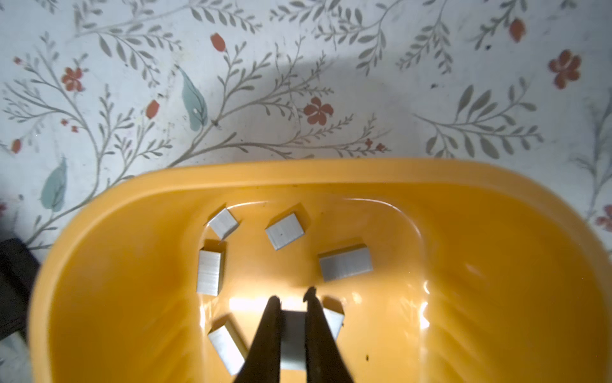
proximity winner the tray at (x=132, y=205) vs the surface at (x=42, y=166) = The tray at (x=132, y=205)
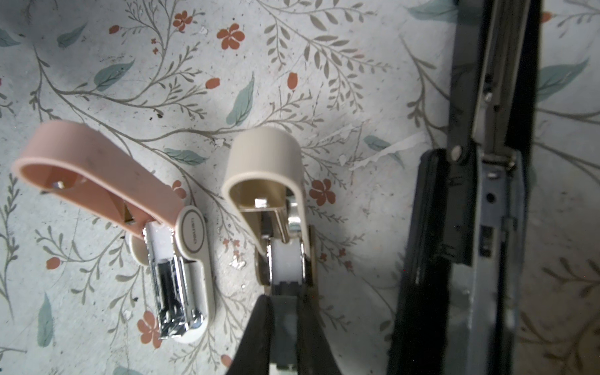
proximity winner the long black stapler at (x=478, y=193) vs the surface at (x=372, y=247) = The long black stapler at (x=478, y=193)
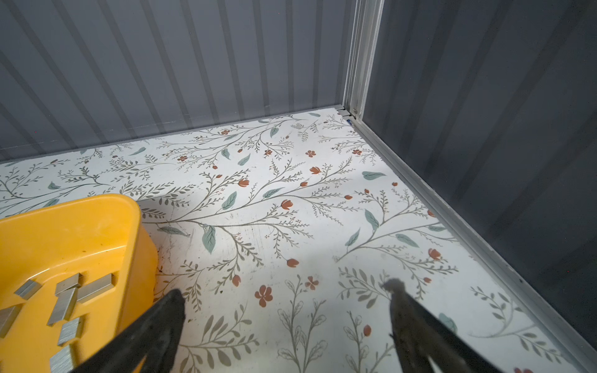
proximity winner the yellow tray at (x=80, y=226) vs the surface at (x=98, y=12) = The yellow tray at (x=80, y=226)
